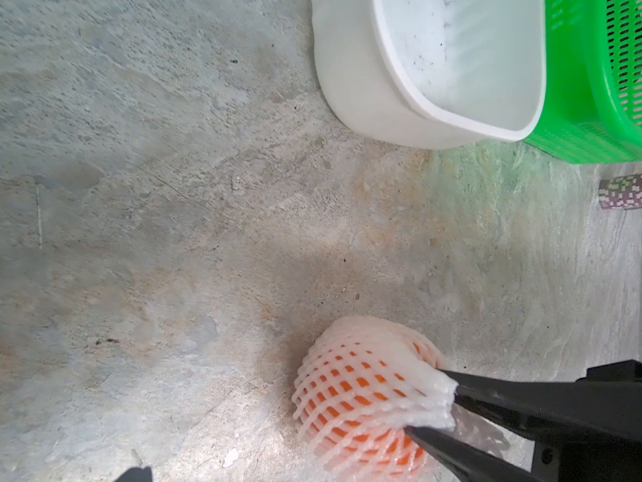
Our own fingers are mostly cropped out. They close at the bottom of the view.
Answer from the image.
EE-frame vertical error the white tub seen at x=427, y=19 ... 13cm up.
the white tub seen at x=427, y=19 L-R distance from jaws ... 9cm right.
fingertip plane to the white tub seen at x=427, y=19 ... 25cm.
